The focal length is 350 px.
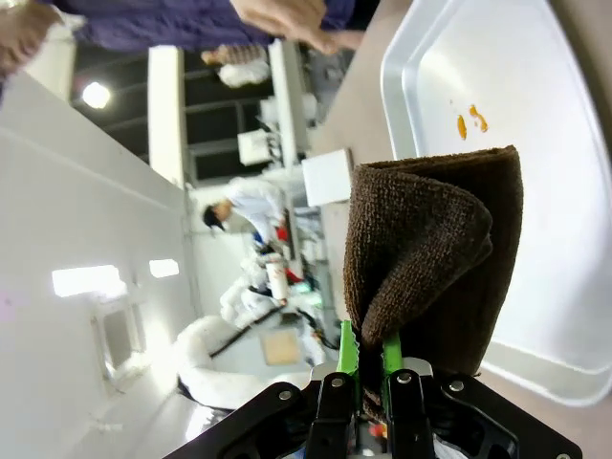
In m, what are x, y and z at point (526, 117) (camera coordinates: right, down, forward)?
(0.168, -0.091, 0.211)

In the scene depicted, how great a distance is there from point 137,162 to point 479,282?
14.379ft

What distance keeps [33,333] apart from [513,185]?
2.300 m

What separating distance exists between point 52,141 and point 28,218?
0.690 m

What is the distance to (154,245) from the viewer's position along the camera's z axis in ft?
13.591

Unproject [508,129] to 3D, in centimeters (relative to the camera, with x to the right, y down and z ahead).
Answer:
(16.5, -8.8, 23.5)

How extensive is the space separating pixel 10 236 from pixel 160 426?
254.3 cm

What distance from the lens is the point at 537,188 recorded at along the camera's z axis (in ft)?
0.702

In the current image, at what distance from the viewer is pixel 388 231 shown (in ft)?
0.392

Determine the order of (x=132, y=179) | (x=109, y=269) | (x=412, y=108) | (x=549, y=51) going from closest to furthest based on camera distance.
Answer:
1. (x=549, y=51)
2. (x=412, y=108)
3. (x=109, y=269)
4. (x=132, y=179)

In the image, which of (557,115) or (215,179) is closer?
(557,115)

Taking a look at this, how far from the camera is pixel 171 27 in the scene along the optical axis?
543mm

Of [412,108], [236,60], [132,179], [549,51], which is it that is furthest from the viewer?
[236,60]

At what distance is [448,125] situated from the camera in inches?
12.87

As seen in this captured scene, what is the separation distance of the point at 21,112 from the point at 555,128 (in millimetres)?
2549

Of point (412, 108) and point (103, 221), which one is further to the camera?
point (103, 221)

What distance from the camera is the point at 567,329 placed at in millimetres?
192

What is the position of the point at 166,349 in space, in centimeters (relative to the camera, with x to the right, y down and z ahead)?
(-161.8, 132.1, 386.9)

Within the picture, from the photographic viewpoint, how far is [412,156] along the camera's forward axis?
0.410m

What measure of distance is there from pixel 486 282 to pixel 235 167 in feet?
20.132

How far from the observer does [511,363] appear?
0.243m

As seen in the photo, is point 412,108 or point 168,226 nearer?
point 412,108

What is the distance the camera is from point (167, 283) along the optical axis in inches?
173.74
